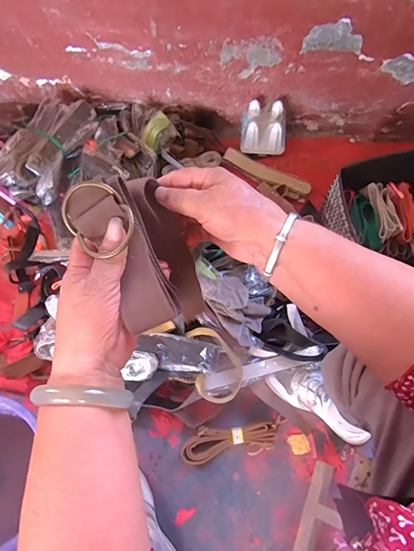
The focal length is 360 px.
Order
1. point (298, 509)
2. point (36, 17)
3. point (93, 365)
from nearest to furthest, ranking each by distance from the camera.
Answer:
point (93, 365)
point (298, 509)
point (36, 17)

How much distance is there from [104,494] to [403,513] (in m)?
0.195

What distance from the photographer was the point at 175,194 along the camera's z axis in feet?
1.042

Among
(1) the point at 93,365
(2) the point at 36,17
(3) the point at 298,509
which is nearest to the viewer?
(1) the point at 93,365

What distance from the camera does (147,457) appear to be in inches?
29.32

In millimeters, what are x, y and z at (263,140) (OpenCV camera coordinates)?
(158, -375, 991)

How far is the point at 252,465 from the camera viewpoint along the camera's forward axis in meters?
0.730

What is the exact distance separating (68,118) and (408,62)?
856 mm

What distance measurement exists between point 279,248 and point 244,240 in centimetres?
3.1

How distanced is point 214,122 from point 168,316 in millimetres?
977

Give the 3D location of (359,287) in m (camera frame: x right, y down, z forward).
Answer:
(0.119, 0.010, 0.279)

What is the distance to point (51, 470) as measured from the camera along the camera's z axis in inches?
9.49

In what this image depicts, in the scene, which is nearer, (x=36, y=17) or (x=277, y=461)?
(x=277, y=461)

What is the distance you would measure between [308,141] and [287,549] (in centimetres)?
98.5

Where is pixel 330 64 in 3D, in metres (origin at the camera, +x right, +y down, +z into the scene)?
(0.309, -0.527, 0.890)

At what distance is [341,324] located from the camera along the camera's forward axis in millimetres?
302

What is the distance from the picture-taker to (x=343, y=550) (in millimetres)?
261

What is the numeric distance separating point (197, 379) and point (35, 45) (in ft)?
3.027

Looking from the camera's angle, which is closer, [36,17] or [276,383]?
[276,383]

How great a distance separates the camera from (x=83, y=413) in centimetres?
25.5

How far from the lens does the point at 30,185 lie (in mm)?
871

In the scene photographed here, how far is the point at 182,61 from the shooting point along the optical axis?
91.4 cm
